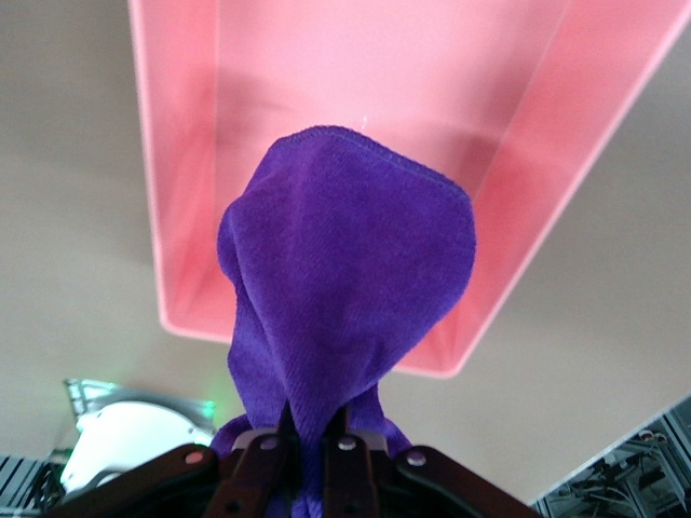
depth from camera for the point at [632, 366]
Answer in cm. About 49 centimetres.
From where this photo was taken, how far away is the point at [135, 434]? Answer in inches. Looks like 21 inches.
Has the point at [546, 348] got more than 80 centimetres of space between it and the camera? No
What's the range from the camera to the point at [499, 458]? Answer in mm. Close to 649 millimetres.
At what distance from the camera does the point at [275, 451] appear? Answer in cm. Depth: 11 centimetres.
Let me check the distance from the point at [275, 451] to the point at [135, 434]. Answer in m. ~0.53 metres
